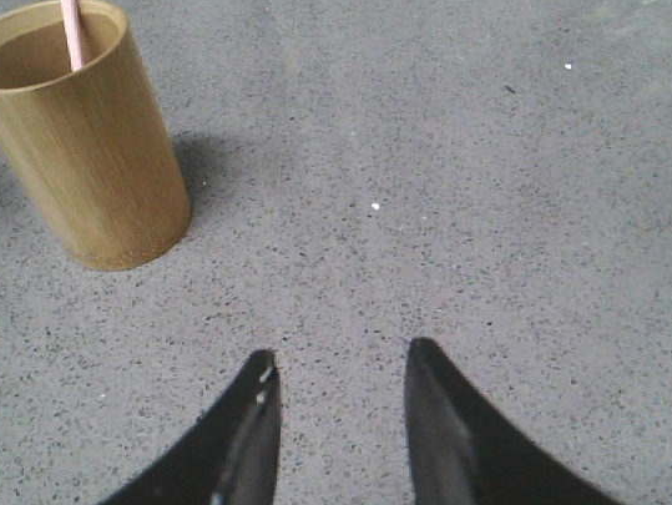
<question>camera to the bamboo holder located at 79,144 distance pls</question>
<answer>11.2 inches.</answer>
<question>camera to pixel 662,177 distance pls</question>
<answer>15.0 inches.</answer>
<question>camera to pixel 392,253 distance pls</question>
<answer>14.1 inches.</answer>
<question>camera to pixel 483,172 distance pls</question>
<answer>15.5 inches.</answer>
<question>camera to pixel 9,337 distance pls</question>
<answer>13.3 inches.</answer>
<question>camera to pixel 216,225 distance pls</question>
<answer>15.0 inches.</answer>
